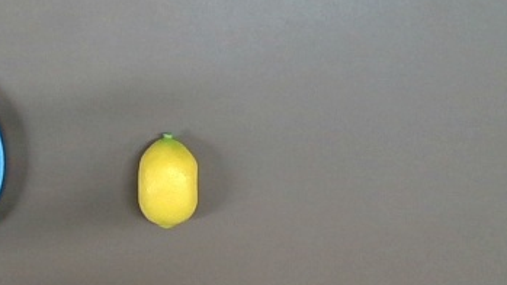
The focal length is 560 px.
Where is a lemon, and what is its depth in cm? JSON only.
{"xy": [167, 179], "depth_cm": 52.9}
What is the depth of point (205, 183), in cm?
59.0
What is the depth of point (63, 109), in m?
0.574
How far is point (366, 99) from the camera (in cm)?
56.8
